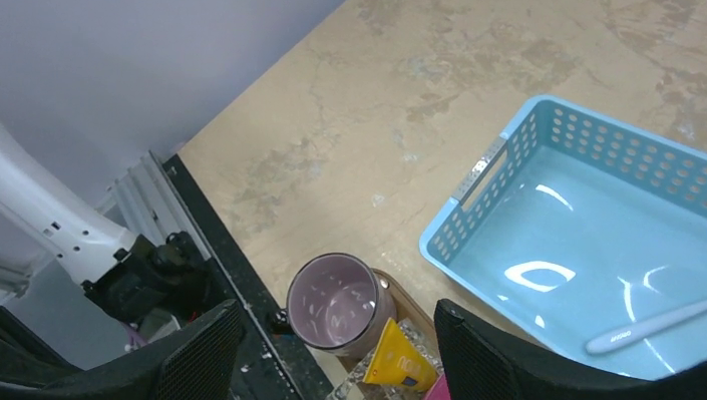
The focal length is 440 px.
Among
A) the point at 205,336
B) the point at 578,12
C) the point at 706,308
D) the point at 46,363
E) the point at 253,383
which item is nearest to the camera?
the point at 205,336

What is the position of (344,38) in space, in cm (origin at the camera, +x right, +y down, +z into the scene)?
(-1.5, -26.4, 70.9)

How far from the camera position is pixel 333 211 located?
57.3cm

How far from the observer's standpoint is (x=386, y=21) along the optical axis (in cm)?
69.2

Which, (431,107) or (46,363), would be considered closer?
(46,363)

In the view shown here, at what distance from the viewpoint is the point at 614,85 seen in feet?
1.68

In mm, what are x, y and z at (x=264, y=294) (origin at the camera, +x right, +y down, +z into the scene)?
(-115, 121, 558)

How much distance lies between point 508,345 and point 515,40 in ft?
1.91

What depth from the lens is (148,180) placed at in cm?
71.8

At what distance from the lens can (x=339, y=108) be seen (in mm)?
647

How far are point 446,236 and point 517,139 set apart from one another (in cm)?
12.6

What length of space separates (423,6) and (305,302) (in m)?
0.50

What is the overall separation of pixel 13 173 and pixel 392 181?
1.333ft

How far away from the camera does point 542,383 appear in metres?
0.07

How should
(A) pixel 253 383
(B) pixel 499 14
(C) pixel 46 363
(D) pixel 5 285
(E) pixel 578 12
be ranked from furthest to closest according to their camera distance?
(D) pixel 5 285
(B) pixel 499 14
(E) pixel 578 12
(A) pixel 253 383
(C) pixel 46 363

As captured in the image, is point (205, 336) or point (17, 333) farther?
point (17, 333)

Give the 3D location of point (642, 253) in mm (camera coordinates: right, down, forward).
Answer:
(281, 52, 425)

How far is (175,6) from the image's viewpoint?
62.3 cm

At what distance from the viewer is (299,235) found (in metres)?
0.57

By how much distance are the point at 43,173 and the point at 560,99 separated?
523mm

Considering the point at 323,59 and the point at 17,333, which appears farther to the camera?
the point at 323,59

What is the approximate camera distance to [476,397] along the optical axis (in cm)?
10.1

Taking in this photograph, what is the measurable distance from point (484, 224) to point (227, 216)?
0.36m
